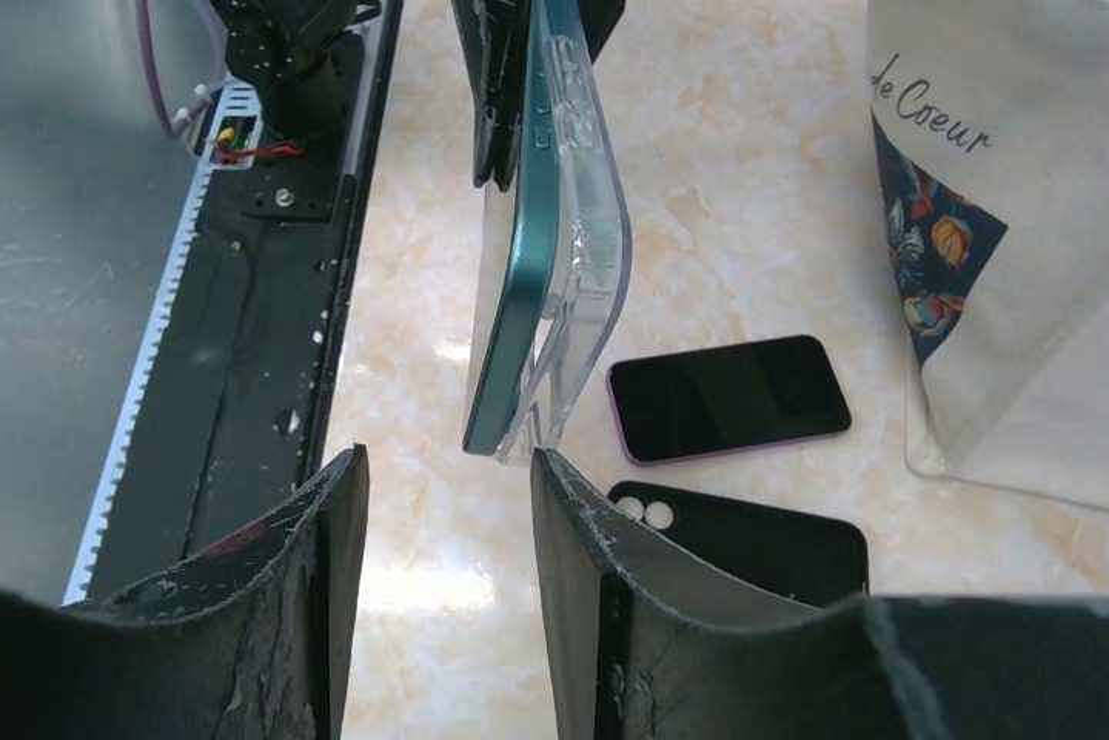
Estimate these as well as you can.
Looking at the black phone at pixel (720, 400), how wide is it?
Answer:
Approximately 6.8 cm.
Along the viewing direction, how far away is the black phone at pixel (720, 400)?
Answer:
Approximately 42.6 cm.
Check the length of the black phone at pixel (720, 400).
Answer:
Roughly 14.5 cm.
